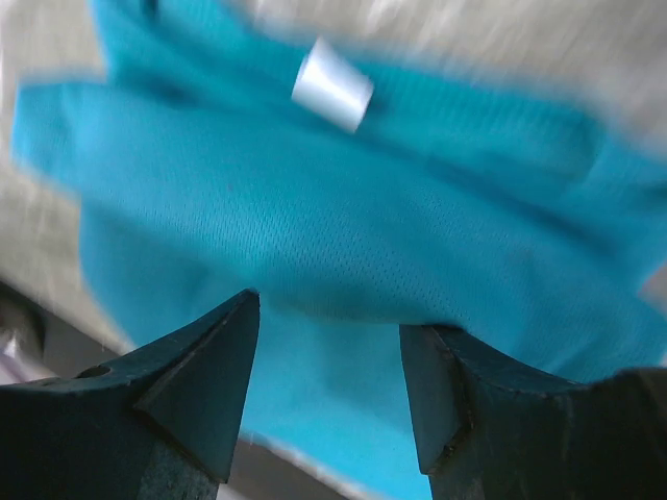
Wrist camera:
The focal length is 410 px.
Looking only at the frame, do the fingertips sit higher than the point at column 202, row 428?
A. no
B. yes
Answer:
B.
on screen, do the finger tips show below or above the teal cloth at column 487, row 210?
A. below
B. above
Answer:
A.
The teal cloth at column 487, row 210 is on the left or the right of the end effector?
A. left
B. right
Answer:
B.
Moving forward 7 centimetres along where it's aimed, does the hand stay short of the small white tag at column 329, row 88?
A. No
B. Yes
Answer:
A.
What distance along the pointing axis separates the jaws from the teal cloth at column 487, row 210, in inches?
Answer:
0.4 inches
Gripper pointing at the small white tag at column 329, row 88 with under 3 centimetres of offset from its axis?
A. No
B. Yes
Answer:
A.
